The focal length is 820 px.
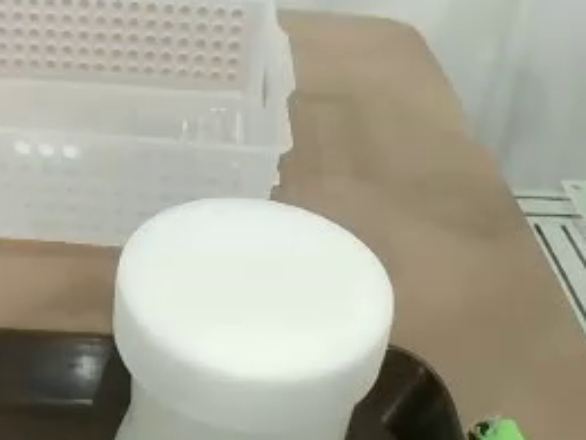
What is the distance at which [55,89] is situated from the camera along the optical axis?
1.832 feet

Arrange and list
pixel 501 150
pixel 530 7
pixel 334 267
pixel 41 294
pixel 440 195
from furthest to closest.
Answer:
pixel 501 150 → pixel 530 7 → pixel 440 195 → pixel 41 294 → pixel 334 267

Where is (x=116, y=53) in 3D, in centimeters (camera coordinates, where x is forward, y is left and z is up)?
(56.1, 12.4, 11.9)

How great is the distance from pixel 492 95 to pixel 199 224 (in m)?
1.467

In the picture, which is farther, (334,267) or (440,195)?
(440,195)

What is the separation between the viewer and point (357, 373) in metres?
0.138

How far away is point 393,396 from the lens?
35.1 centimetres

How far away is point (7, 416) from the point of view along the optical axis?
1.053 feet

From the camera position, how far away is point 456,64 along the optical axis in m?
1.494

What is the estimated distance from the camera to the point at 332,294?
0.474 ft

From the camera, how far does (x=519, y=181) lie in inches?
65.44

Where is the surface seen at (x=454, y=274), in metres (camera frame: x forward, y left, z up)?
(0.453, -0.091, -0.030)

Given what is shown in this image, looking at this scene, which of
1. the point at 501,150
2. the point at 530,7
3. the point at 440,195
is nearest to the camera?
the point at 440,195

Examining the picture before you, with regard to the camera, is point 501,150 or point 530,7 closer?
point 530,7

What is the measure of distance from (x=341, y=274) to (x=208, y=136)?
1.308ft

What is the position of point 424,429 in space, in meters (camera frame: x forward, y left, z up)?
(0.336, -0.057, -0.088)

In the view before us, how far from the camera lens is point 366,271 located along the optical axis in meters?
0.152

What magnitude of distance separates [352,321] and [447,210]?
37.2cm

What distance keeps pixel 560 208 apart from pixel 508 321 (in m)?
0.405

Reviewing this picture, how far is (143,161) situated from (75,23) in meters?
0.204

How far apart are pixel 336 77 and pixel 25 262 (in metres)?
0.319

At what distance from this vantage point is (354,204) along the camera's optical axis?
49.4 centimetres
